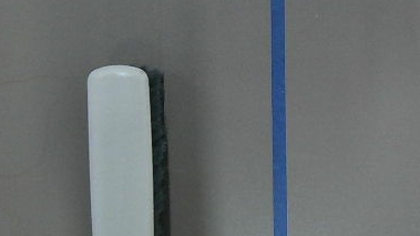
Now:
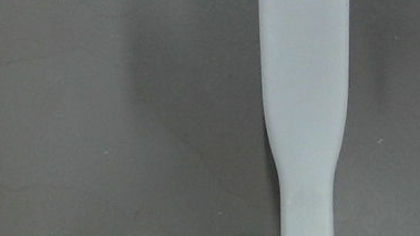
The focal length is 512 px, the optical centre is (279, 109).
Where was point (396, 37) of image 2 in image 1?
[213, 191]
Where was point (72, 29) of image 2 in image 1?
out of view
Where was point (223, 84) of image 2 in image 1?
[86, 226]
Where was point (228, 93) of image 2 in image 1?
[91, 233]
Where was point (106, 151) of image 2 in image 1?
out of view
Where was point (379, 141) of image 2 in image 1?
out of view
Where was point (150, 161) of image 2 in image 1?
out of view
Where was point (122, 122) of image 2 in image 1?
out of view
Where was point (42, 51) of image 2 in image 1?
out of view
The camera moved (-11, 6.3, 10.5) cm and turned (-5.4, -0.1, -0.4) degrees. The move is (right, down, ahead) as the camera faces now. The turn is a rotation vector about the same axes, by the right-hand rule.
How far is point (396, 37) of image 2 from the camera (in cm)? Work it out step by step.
In image 1: (213, 191)
Lens distortion: small
With the camera's turn undone = (213, 191) rotated by (5.4, 0.1, 0.4) degrees = (214, 142)
Disparity in x = 214 − 396 = -182 px
Pixels from centre = 214 − 279 = -65 px
Depth = (focal length × move right − pixels from centre × move ahead) ÷ disparity = (512 × (-11) − (-65) × 10.5) ÷ (-182) = (-5632 − (-682.5)) ÷ (-182) = -4949.5 ÷ (-182) = 27.2 cm
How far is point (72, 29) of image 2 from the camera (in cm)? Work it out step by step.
In image 1: out of view, so can't triangulate
Estimated depth ≈ 27.5 cm
